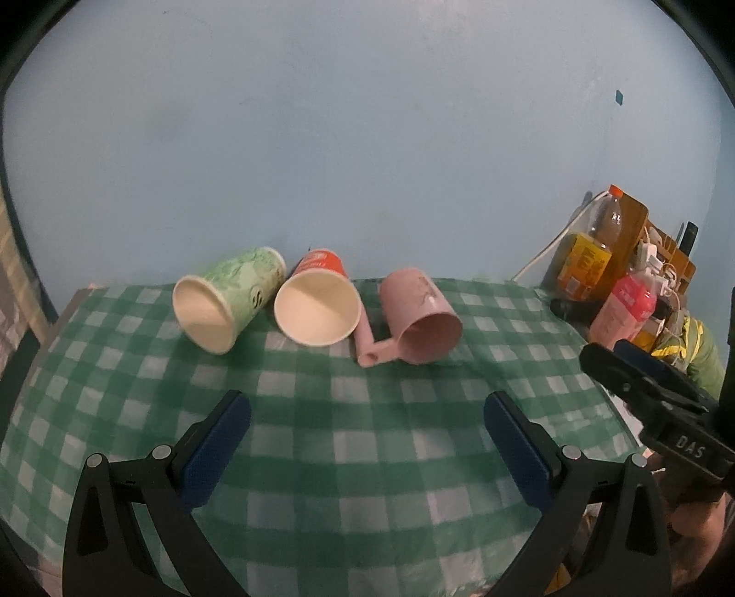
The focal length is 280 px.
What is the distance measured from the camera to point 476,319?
1.282 feet

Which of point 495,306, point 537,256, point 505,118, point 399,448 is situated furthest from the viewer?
point 537,256

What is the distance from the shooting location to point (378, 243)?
0.392 metres

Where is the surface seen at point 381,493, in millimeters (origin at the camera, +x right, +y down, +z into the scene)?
(12, 145, 187)

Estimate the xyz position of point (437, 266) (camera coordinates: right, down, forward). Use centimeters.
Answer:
(11.5, -6.9, 44.0)

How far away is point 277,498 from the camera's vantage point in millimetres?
169

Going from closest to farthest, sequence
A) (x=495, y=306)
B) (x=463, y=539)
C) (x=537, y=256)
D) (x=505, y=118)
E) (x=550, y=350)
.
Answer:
(x=463, y=539) < (x=505, y=118) < (x=550, y=350) < (x=495, y=306) < (x=537, y=256)

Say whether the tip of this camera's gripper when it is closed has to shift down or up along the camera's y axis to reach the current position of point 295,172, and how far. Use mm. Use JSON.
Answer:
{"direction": "up", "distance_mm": 198}

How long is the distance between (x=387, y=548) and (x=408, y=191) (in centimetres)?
38.8

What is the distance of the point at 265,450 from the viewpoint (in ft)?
0.652

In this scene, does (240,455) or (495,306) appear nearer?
(240,455)

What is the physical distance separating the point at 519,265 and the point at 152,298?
2.006 ft

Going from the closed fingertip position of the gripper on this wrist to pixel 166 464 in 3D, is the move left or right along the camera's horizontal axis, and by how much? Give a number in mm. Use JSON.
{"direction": "left", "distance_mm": 55}

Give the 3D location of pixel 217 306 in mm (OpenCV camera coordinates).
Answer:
(-172, -4, 296)

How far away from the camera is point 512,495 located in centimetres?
18.8

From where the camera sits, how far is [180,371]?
236 millimetres

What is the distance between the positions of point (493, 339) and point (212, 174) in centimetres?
42.2

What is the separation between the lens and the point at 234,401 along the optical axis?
0.299 feet

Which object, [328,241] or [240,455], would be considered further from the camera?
[328,241]

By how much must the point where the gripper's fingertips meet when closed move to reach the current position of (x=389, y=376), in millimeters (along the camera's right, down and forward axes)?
(25, 35, 155)

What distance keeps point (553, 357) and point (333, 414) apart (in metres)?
0.326

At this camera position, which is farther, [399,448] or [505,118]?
[505,118]

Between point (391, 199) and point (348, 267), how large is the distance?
117 millimetres

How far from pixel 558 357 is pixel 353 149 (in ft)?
1.326

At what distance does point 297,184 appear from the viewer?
0.314m

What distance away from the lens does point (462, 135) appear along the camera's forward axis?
307 mm

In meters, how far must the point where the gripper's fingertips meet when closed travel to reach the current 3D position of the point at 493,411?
0.061
